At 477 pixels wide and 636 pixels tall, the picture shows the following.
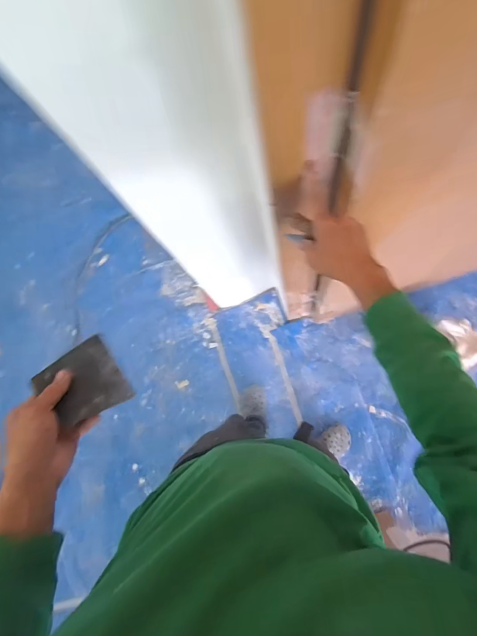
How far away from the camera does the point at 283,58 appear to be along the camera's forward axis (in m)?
0.337

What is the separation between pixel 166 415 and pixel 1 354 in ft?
2.645

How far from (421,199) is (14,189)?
1707 mm

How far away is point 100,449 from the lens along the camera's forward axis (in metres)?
1.453

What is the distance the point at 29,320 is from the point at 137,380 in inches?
22.79

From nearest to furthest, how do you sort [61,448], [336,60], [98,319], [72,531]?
[336,60] < [61,448] < [72,531] < [98,319]

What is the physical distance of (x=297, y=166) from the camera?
19.64 inches

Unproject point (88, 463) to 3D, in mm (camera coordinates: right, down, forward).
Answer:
(-601, 591, 1422)

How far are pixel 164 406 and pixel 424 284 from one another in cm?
118.2

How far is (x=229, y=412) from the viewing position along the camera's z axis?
1.476m

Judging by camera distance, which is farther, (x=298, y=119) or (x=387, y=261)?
(x=387, y=261)

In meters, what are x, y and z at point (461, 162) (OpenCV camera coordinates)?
(0.657, -0.451, 1.069)

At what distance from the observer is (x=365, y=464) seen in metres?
1.322

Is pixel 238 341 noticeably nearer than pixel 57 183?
Yes

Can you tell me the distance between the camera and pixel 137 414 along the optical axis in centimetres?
151.3

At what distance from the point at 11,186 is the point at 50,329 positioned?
66.3 cm

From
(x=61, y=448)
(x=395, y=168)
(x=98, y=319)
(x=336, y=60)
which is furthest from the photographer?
(x=98, y=319)

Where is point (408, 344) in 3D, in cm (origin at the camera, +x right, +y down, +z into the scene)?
(19.7, 3.3, 40.6)

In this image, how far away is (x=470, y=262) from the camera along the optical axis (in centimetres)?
127.7

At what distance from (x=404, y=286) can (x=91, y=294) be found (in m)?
1.361

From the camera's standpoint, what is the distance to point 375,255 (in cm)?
141.3

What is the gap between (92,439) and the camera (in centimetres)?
145.1

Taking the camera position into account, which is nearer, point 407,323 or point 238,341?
point 407,323
